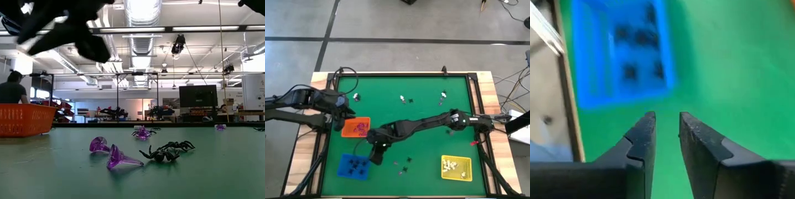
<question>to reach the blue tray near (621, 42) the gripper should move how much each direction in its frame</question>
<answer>Left by 5.3 centimeters, up by 2.2 centimeters and forward by 17.1 centimeters</answer>
